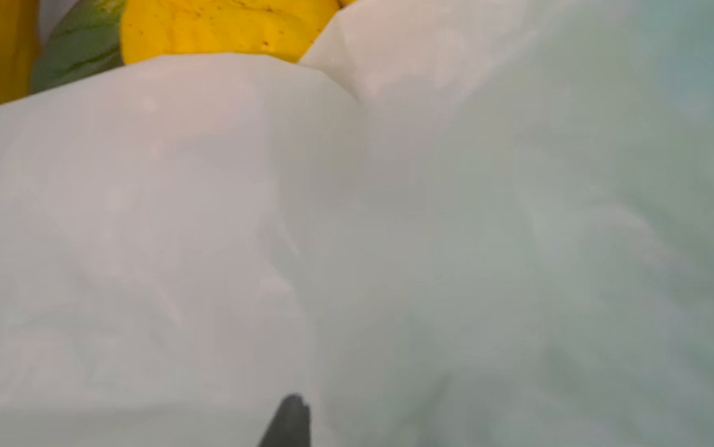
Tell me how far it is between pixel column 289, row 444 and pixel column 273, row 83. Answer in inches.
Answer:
Best guess: 3.3 inches.
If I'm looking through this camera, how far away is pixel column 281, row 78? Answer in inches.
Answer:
Its depth is about 5.5 inches.
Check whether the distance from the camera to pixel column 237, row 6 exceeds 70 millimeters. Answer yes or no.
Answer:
yes
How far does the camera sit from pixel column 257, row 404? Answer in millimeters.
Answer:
Around 166 millimeters.
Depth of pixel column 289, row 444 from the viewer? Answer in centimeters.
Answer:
Close to 8.7 centimeters.
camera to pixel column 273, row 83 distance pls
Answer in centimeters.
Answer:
Around 14.0 centimeters.
